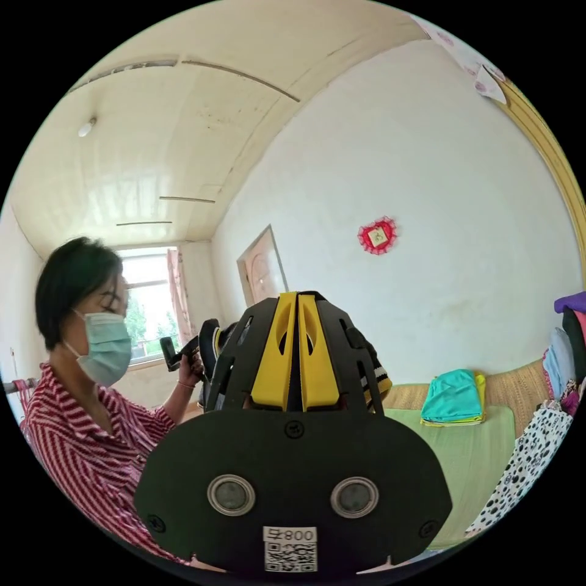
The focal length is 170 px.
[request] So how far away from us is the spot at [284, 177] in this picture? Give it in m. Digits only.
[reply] 1.41
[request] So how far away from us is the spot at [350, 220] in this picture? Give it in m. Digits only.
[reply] 1.05
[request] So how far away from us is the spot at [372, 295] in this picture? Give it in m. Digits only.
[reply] 1.04
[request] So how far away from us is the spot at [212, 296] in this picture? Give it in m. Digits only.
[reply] 3.02
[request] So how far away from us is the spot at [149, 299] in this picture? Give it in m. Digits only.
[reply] 2.53
